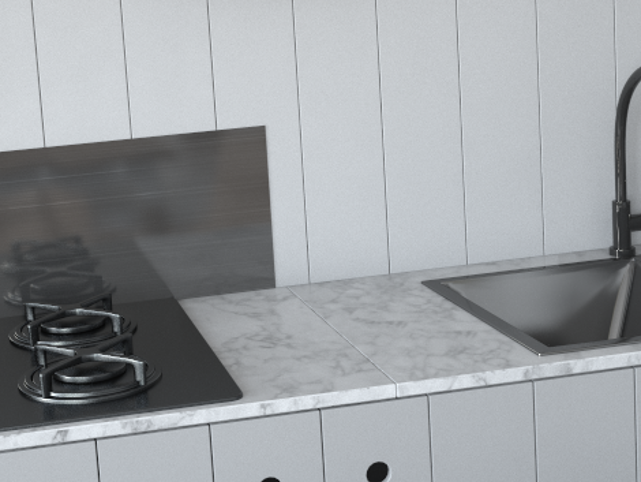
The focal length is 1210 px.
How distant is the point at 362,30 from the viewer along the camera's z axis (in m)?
2.17

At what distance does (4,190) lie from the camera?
6.69ft

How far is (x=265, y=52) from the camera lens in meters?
2.13

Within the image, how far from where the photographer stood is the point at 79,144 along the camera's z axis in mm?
2059

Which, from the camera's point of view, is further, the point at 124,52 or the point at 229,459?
the point at 124,52

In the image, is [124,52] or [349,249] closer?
[124,52]

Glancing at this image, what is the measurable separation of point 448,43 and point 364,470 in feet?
2.84

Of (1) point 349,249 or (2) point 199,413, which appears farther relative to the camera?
(1) point 349,249

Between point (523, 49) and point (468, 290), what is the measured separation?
454mm

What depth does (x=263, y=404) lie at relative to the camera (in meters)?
1.64

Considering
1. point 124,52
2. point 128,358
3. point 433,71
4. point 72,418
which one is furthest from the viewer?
point 433,71

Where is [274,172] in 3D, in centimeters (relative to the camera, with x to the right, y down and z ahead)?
(-8, -12, 217)

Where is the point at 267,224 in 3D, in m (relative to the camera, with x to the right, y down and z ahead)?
(-0.10, -0.03, 2.19)

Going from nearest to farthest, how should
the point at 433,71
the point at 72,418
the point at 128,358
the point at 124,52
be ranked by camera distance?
the point at 72,418, the point at 128,358, the point at 124,52, the point at 433,71

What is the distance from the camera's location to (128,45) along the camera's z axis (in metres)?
2.05

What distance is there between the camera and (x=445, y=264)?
230cm

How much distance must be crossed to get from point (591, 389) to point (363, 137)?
66cm

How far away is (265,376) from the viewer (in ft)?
5.71

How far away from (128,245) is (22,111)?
0.30 metres

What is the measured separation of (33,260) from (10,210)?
97mm

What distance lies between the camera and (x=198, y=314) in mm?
2066

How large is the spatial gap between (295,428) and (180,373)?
0.20 metres

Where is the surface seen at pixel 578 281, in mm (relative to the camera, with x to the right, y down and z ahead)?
(457, 70, 2258)
